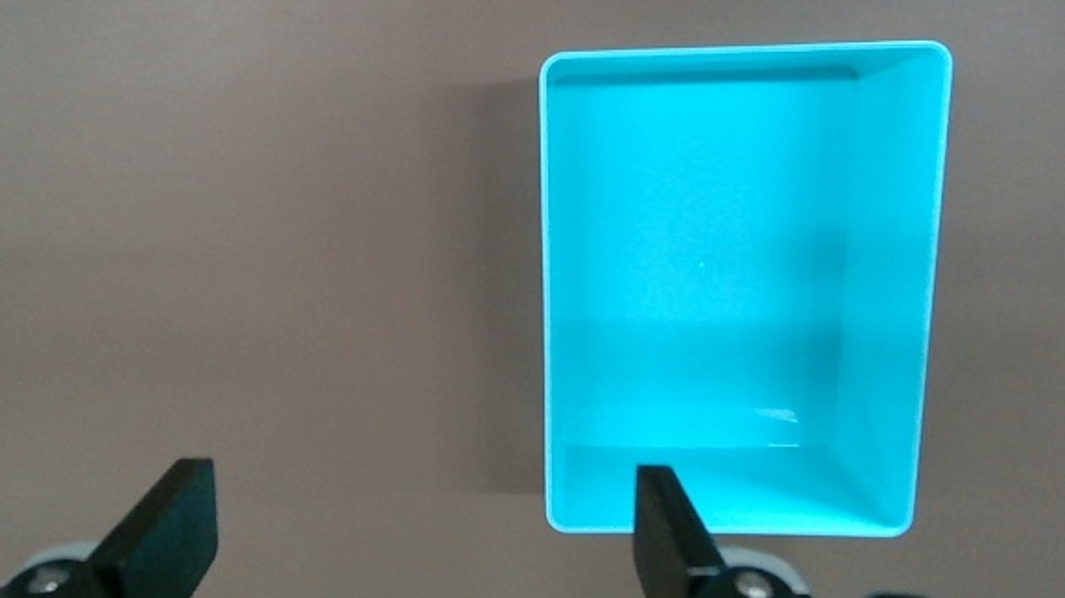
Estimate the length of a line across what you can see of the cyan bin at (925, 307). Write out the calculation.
Real size ≈ 26.2 cm
Edges: (543, 289), (933, 289)
Apparent size = 933 - 543 = 390 px
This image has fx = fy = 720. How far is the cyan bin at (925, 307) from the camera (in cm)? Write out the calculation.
Distance from the camera = focal length · real size / apparent size = 720 · 26.2 / 390 = 48.4 cm
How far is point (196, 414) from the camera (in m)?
0.603
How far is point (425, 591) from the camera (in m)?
0.616
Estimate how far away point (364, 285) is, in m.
0.573
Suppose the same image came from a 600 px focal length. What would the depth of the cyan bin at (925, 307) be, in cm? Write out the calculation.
Distance from the camera = focal length · real size / apparent size = 600 · 26.2 / 390 = 40.3 cm
